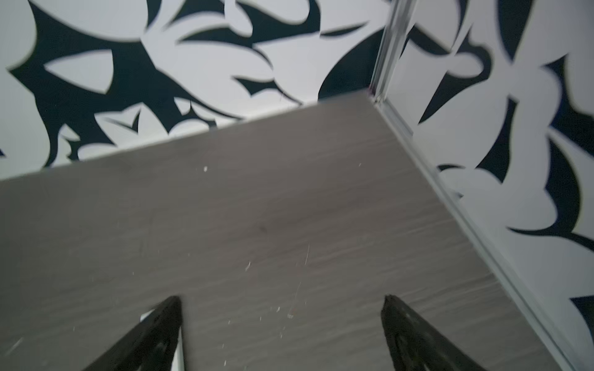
the spot at (477, 34) range from camera ... 29.7 centimeters.
the spot at (399, 117) depth estimate ... 49.2 centimeters.
the spot at (203, 164) camera depth ... 43.5 centimeters.
distance camera to the spot at (247, 232) ... 34.9 centimeters.
distance from the spot at (203, 164) to the spot at (399, 117) ... 45.9 centimeters.
the spot at (106, 220) vs the spot at (423, 225) nearer ... The spot at (423, 225).
the spot at (376, 39) z-depth ... 45.1 centimeters.
est. distance the spot at (376, 39) to the spot at (423, 225) ... 38.0 centimeters.
